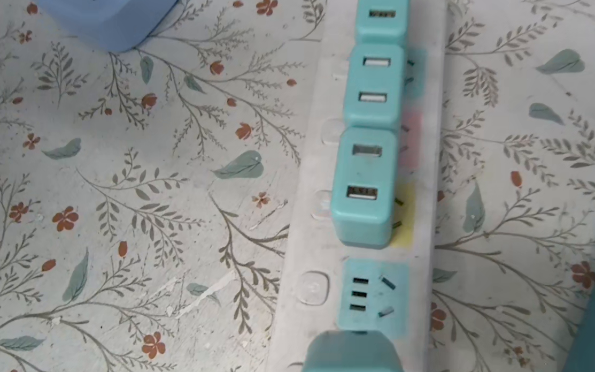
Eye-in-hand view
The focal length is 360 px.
How far off is the free teal socket at 373,296 from whoever took this picture (m)?

0.173 metres.

Calculate the distance from the surface at 222,303 to the white power strip at 298,341. Answer in m.

0.065 metres.

need distance the free teal socket at 373,296 to the surface at 140,304
Answer in m.

0.146 metres.

How far from the camera would you say the white power strip at 298,341 is (m)?

0.174 metres.

What is the depth value of the surface at 175,200 (m)?

0.254 metres.

